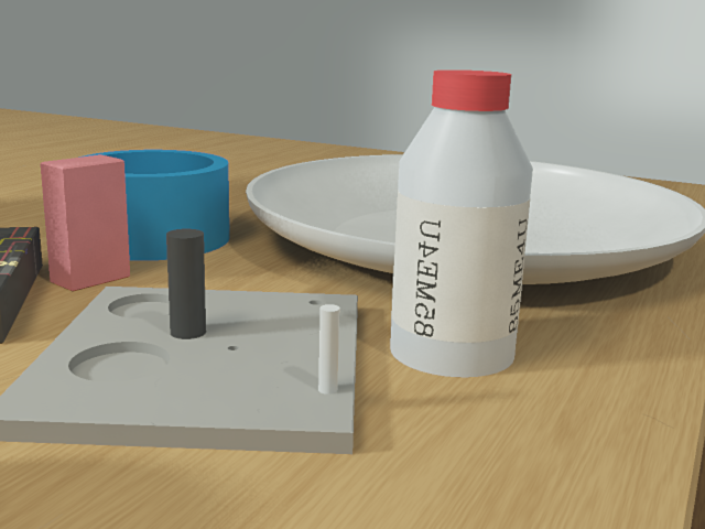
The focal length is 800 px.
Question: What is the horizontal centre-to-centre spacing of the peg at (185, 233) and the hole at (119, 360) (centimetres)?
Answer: 3.6

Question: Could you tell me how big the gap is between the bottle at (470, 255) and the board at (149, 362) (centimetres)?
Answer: 1.5

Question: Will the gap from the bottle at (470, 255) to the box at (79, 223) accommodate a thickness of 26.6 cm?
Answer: No.

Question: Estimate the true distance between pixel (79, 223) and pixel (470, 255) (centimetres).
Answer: 20.2

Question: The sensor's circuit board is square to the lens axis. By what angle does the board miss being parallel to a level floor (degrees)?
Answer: 73

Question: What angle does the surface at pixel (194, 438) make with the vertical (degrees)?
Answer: 0

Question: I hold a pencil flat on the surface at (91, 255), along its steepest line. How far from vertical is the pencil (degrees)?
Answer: 0

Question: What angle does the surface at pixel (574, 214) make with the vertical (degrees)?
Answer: 71

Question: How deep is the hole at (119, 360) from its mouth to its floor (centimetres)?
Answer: 0.5

